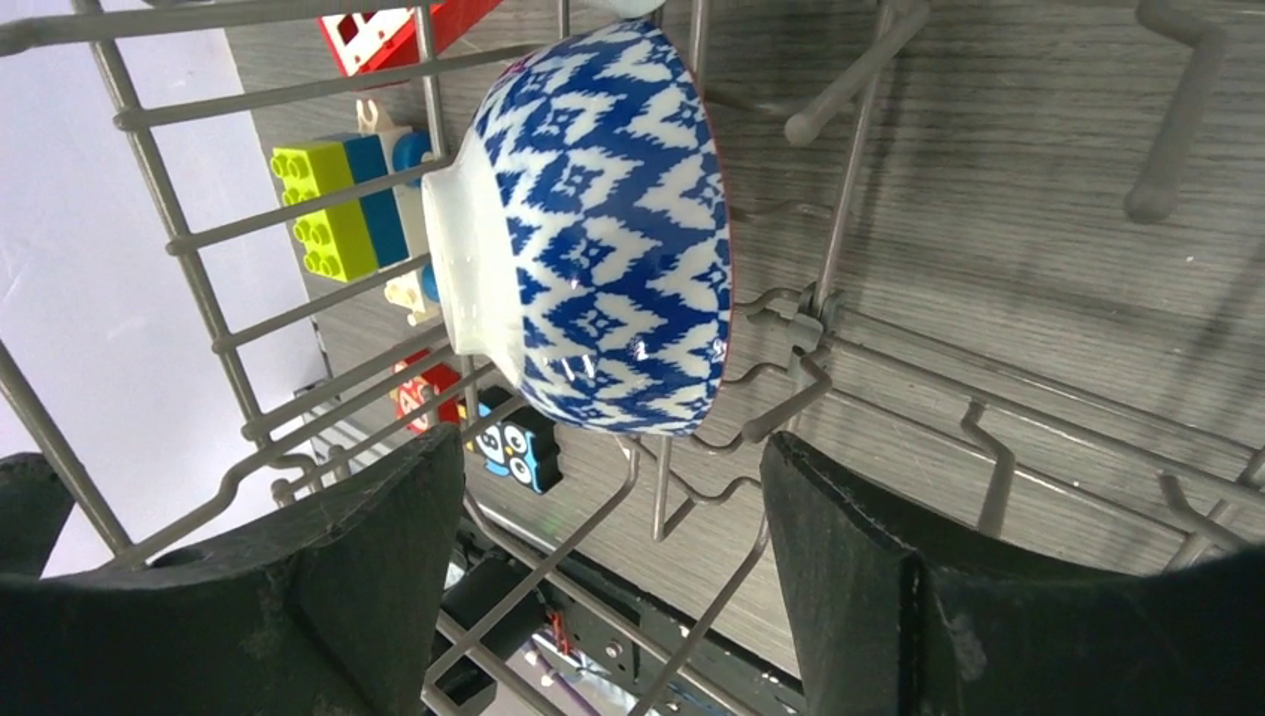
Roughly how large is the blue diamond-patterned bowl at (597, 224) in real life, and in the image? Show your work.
Physical span ≈ 9.3 cm
Edges: (545, 49), (615, 432)
Apparent span = sqrt((615 - 545)^2 + (432 - 49)^2) = 389 px
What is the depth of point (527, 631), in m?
0.437
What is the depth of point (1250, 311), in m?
0.160
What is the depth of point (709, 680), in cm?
37.6
